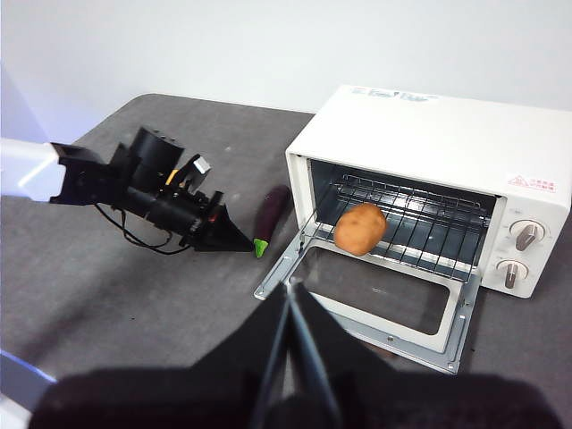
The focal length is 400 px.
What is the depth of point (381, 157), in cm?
54.4
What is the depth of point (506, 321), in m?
0.576
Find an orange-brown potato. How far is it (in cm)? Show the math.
Location: (360, 228)
Edge pixels: (348, 251), (372, 204)
Apparent size = √((372 - 348)² + (251 - 204)²) = 53 px
Actual size ≈ 7.8 cm
Distance = focal length · actual size / apparent size = 400 · 7.8 / 53 = 58.9 cm
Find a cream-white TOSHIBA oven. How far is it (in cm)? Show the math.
Location: (467, 178)
Edge pixels: (293, 194), (550, 251)
Apparent size = √((550 - 293)² + (251 - 194)²) = 263 px
Actual size ≈ 35.5 cm
Distance = focal length · actual size / apparent size = 400 · 35.5 / 263 = 54.0 cm
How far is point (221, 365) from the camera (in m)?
0.079
